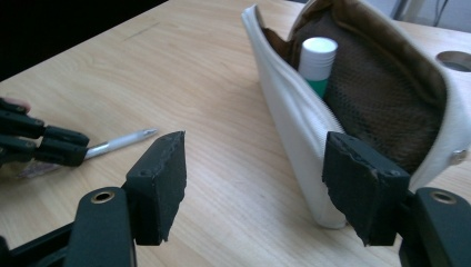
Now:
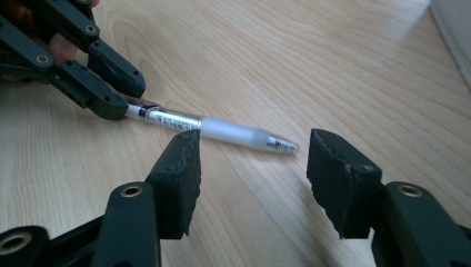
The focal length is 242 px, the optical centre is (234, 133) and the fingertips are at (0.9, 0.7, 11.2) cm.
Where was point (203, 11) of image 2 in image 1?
[117, 107]
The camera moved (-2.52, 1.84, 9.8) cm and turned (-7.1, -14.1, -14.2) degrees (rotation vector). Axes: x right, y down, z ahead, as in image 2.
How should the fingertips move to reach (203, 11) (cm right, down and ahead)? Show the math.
Same point in image 1: (117, 107)
Lens distortion: small
With the camera's turn undone = (117, 107) rotated by (7.1, 14.1, 14.2) degrees = (194, 60)
Parallax in y = 60 − 11 = 49 px
Pixels from centre = 60 − 133 = -73 px
Depth = (focal length × move down − pixels from centre × move ahead) ÷ parallax = (242 × 1.84 − (-73) × 9.8) ÷ 49 = (445.28 − (-715.4)) ÷ 49 = 1160.68 ÷ 49 = 23.7 cm
Right of the camera = (x − centre x) × depth ÷ focal length = (203 − 234) × 23.7 ÷ 242 = -3.0 cm
Down from the camera = (y − centre y) × depth ÷ focal length = (11 − 133) × 23.7 ÷ 242 = -11.9 cm
From the fingertips = (right, down, depth) − fingertips = (-3.0, -11.9, 23.7) − (0.9, 0.7, 11.2) = (-3.9, -12.6, 12.5) cm
Between the fingers? no
